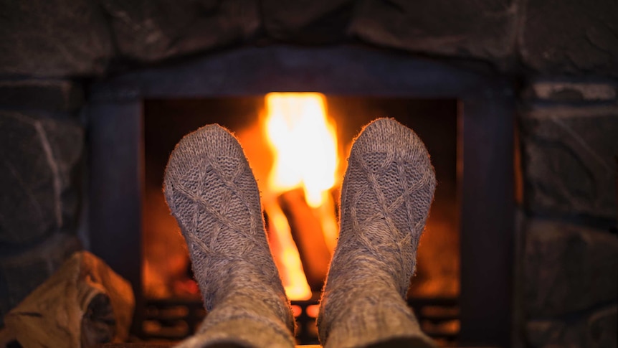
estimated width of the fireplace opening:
0.7 m
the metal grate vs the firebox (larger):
the firebox
